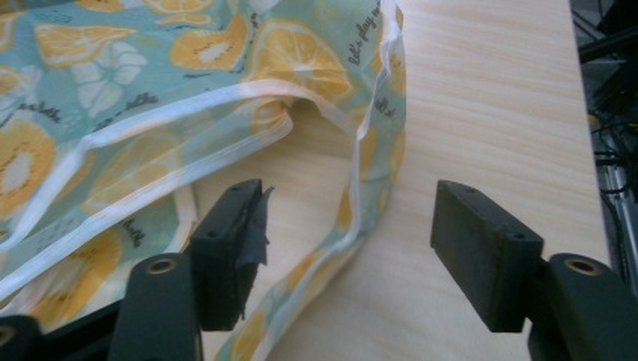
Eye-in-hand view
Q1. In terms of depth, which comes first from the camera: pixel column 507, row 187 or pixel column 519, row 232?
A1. The closer one is pixel column 519, row 232.

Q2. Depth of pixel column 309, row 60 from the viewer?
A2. Depth: 17.0 centimeters.

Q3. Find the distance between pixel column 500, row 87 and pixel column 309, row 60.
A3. I'd say 13.7 centimeters.

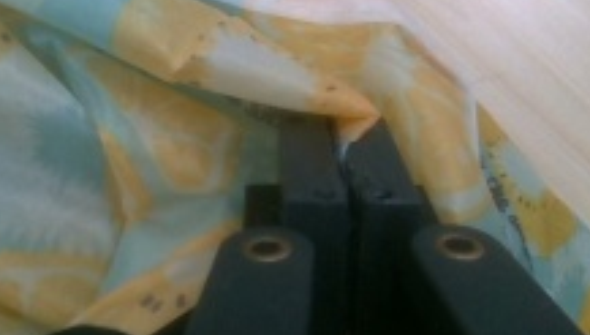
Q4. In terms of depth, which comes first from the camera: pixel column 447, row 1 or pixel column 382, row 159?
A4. The closer one is pixel column 382, row 159.

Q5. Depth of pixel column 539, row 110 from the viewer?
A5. Depth: 21.1 centimeters.

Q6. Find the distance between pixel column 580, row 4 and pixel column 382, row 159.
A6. I'd say 18.8 centimeters.

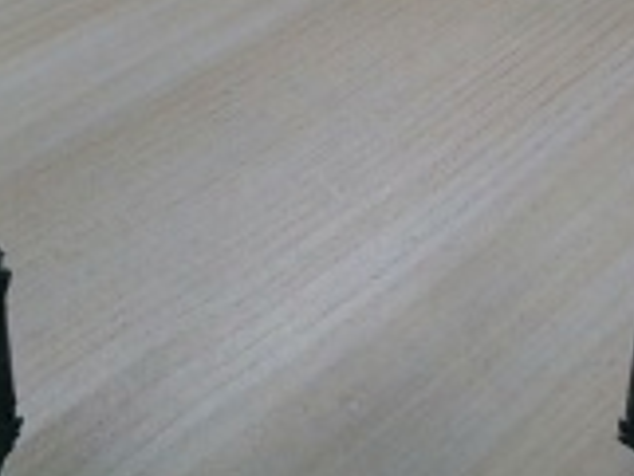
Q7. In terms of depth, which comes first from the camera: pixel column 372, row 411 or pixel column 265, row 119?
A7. The closer one is pixel column 372, row 411.

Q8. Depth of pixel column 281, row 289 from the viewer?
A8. Depth: 14.1 centimeters.

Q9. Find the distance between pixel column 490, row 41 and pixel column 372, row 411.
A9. I'd say 8.8 centimeters.

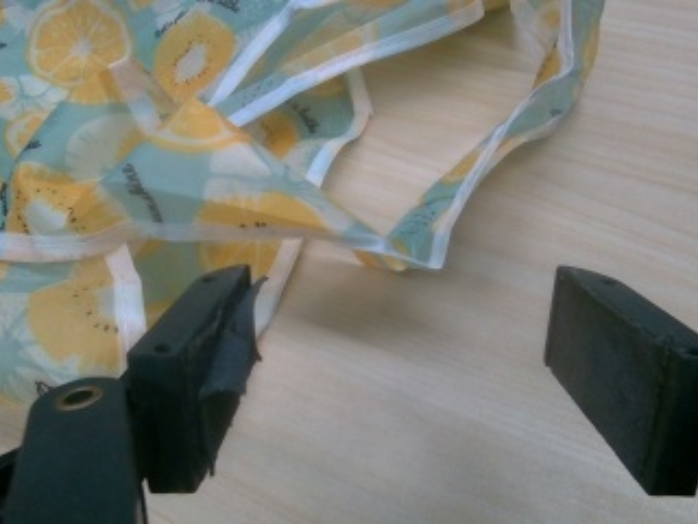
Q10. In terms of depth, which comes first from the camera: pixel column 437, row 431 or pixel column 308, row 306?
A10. The closer one is pixel column 437, row 431.

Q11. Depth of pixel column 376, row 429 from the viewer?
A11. Depth: 14.4 centimeters.

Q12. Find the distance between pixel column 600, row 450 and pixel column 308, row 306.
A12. I'd say 10.1 centimeters.

